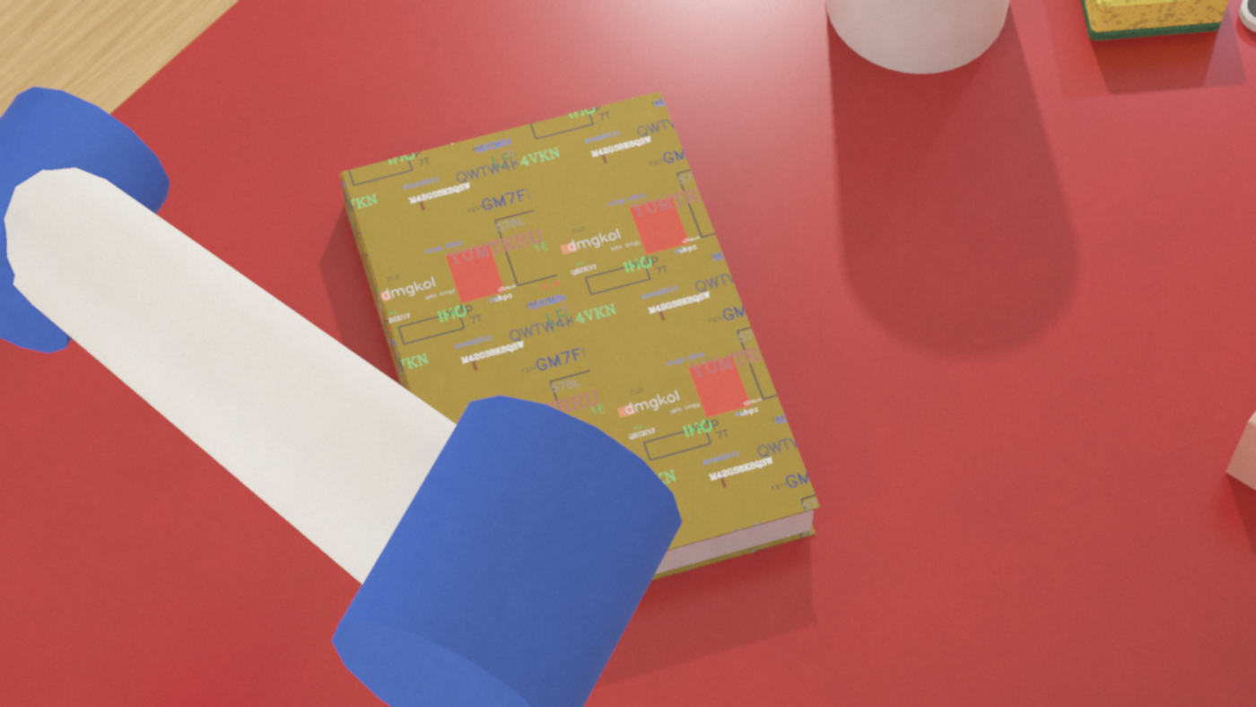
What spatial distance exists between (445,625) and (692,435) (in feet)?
1.694

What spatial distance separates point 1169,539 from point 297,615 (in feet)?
1.182

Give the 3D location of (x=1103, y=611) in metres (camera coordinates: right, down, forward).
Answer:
(0.194, 0.105, 1.150)

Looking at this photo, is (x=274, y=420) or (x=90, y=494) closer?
(x=274, y=420)

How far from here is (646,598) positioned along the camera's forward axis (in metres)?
1.150

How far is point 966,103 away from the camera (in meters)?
1.270

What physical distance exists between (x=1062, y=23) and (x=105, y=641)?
1.684 ft

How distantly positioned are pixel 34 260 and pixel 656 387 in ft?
1.117

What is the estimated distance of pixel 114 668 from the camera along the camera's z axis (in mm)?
1132

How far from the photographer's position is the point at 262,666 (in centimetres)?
113.4

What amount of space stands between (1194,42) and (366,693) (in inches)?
19.08

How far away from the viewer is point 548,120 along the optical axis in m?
1.231

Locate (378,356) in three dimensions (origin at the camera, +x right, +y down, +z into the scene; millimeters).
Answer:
(-107, 1, 1203)

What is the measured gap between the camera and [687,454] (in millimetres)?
1153

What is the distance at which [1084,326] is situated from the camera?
1215 mm

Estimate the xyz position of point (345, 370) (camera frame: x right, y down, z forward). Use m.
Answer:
(-0.076, 0.004, 0.756)

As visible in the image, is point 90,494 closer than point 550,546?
No

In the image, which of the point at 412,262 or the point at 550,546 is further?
the point at 412,262

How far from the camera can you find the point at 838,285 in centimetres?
122.3

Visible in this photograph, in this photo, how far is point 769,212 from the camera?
4.071ft

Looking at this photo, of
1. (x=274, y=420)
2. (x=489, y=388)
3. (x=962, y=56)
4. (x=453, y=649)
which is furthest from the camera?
(x=962, y=56)

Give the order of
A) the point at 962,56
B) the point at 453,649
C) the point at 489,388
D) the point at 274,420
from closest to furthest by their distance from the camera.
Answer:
the point at 453,649
the point at 274,420
the point at 489,388
the point at 962,56

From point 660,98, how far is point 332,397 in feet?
1.707
